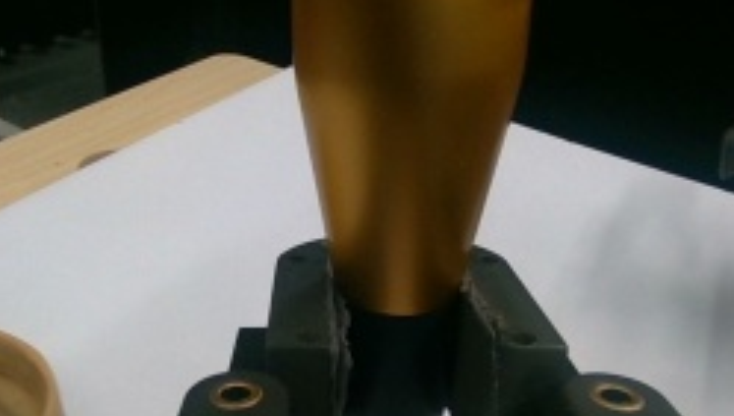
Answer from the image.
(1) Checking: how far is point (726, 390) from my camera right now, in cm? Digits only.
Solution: 32.5
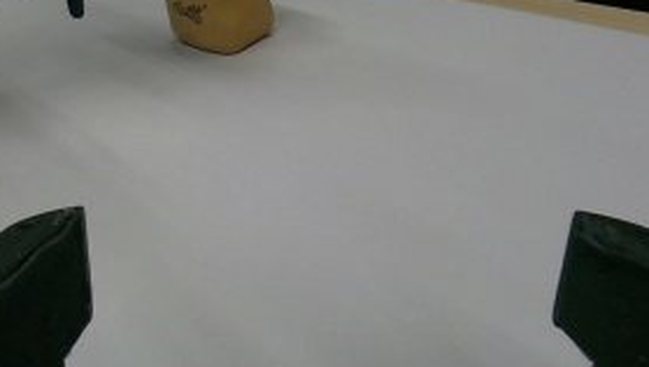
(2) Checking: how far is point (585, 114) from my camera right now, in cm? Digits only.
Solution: 30.5
